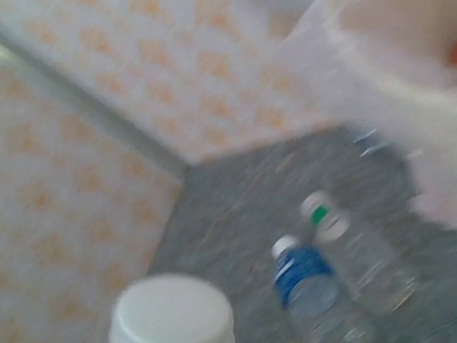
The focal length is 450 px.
required jaw opening for the white-capped bottle seen at x=367, y=263 = 2.2 inches
distance from camera to the white-capped bottle seen at x=367, y=263 = 16.4 inches
